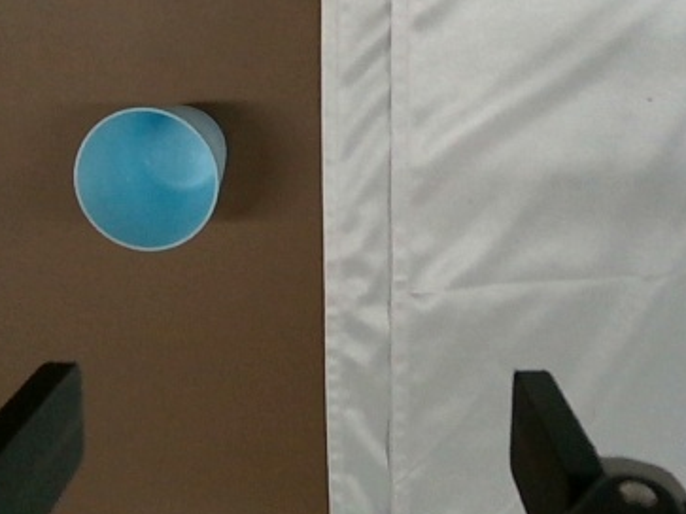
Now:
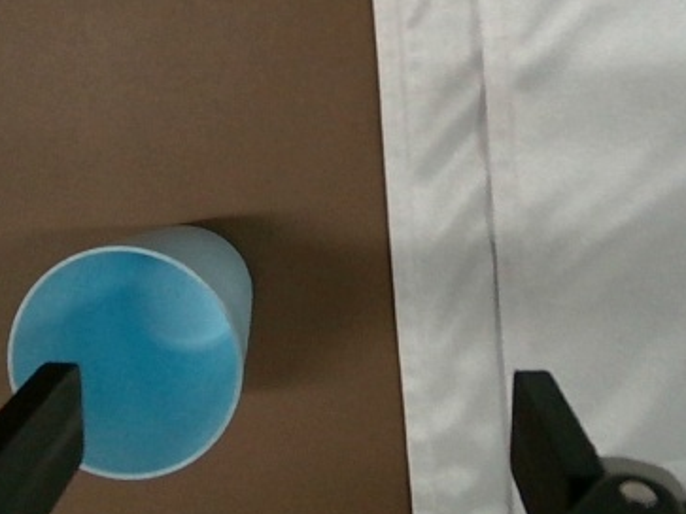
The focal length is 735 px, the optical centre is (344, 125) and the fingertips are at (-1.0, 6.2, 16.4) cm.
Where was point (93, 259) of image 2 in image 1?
[126, 116]
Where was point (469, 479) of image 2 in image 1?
[363, 287]
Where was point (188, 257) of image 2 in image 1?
[188, 118]
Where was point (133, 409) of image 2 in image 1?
[145, 217]
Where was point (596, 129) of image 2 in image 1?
[464, 60]
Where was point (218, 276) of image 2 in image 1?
[206, 134]
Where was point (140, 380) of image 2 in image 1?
[149, 202]
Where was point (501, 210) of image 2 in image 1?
[397, 110]
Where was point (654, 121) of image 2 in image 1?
[503, 58]
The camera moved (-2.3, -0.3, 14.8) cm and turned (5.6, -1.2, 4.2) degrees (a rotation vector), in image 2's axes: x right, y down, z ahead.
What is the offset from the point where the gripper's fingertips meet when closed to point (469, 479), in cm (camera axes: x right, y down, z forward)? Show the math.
In image 1: (363, 287)
Lens distortion: small
With the camera's turn undone = (363, 287) rotated by (-5.6, 1.2, -4.2) degrees = (394, 362)
Parallax in y = 362 - 479 = -117 px
Pixels from centre = 362 - 125 = 237 px
Depth = (focal length * move down - pixels from centre * move ahead) / parallax = (735 * (-0.3) - 237 * 14.8) / (-117) = (-220.5 - 3507.6) / (-117) = -3728.1 / (-117) = 31.9 cm
Right of the camera ~ 5.5 cm
Down from the camera ~ 15.5 cm
From the fingertips = (right, down, depth) - fingertips = (5.5, 15.5, 31.9) - (-1.0, 6.2, 16.4) = (6.5, 9.3, 15.5) cm
Is that point where the fingertips would close? no
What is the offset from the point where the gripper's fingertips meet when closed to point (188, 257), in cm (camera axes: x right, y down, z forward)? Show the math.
In image 1: (188, 118)
Lens distortion: small
With the camera's turn undone = (188, 118) rotated by (-5.6, 1.2, -4.2) degrees = (206, 201)
Parallax in y = 201 - 257 = -56 px
Pixels from centre = 201 - 125 = 76 px
Depth = (focal length * move down - pixels from centre * move ahead) / parallax = (735 * (-0.3) - 76 * 14.8) / (-56) = (-220.5 - 1124.8) / (-56) = -1345.3 / (-56) = 24.0 cm
Right of the camera = (x - centre x) * depth / focal length = (188 - 344) * 24.0 / 735 = -5.1 cm
Down from the camera = (y - centre y) * depth / focal length = (257 - 125) * 24.0 / 735 = 4.3 cm
From the fingertips = (right, down, depth) - fingertips = (-5.1, 4.3, 24.0) - (-1.0, 6.2, 16.4) = (-4.1, -1.9, 7.6) cm
Is that point where the fingertips would close? no
